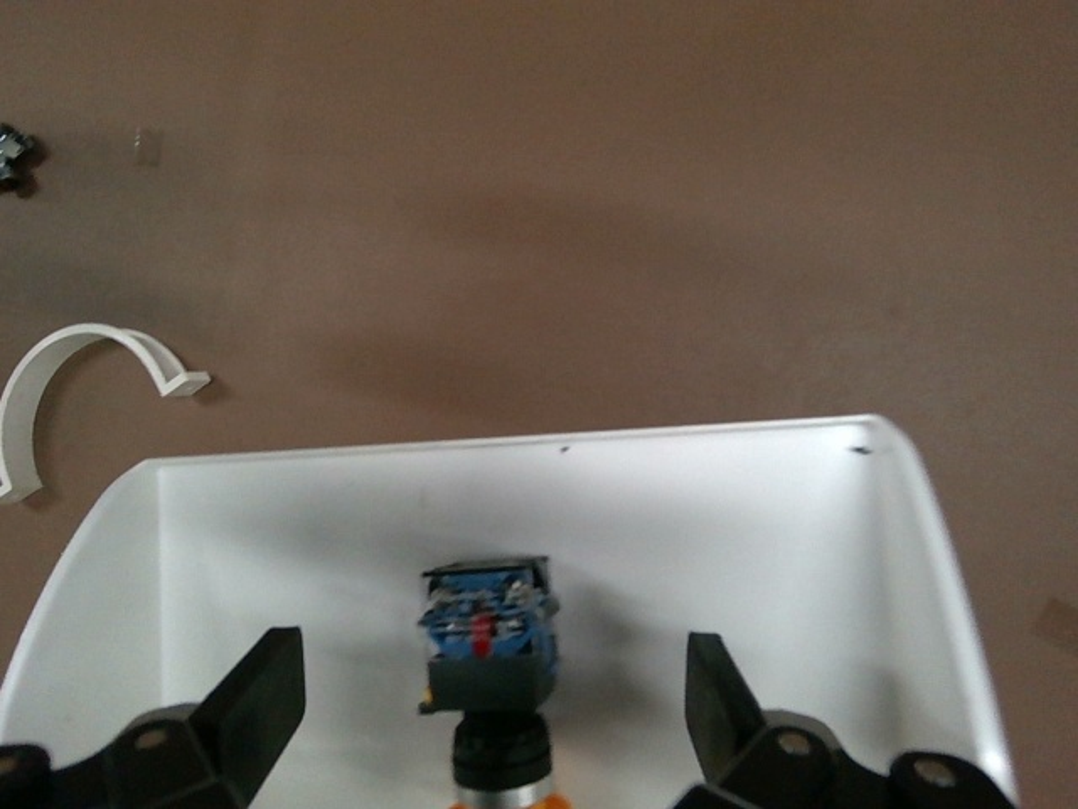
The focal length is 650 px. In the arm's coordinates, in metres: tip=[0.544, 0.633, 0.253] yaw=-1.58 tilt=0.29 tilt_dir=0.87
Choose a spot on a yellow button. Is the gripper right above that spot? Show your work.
Yellow button: at (489, 648)
Where the gripper would land: (516, 627)
Offset right in the image ≈ -0.008 m
Offset up in the image ≈ -0.005 m
Image right, in the arm's axes = (cos(yaw), sin(yaw)) = (cos(-1.58), sin(-1.58)) = (-0.009, -1.000)
Image up, in the arm's axes = (-sin(yaw), cos(yaw)) = (1.000, -0.009)
Move = offset right × image right + offset up × image up = -0.008 × (-0.009, -1.000) + (-0.005) × (1.000, -0.009) = (-0.005, 0.008) m
Target = tip + move = (0.544, 0.633) + (-0.005, 0.008) = (0.539, 0.641) m
Length of the move = √((-0.005)² + 0.008²) = 0.009 m
Lined up (within 0.02 m)? 0.009 < 0.02, so yes
